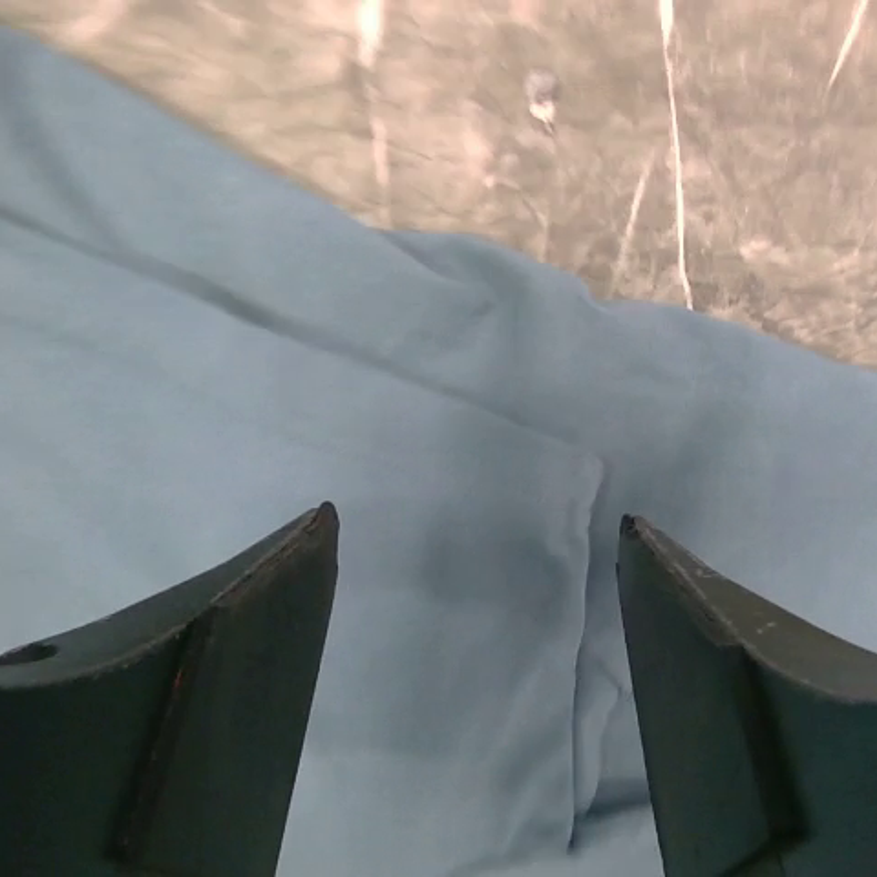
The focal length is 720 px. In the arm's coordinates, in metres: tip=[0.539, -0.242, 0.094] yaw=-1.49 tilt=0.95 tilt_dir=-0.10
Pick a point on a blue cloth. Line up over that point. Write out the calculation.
Blue cloth: pixel (474, 455)
Spot straight below the gripper: (428, 511)
Gap right in the image ≈ 0.014 m
Gap up in the image ≈ 0.017 m
Image right, in the arm's axes = (cos(yaw), sin(yaw)) = (cos(-1.49), sin(-1.49)) = (0.081, -0.997)
Image up, in the arm's axes = (-sin(yaw), cos(yaw)) = (0.997, 0.081)
Move = gap right * image right + gap up * image up = 0.014 * (0.081, -0.997) + 0.017 * (0.997, 0.081) = (0.018, -0.013) m
Goal = tip + move = (0.539, -0.242) + (0.018, -0.013) = (0.557, -0.255) m
Length of the move = sqrt(0.018^2 + (-0.013)^2) = 0.022 m
Lined up already (within 0.02 m)? 0.022 >= 0.02, so no
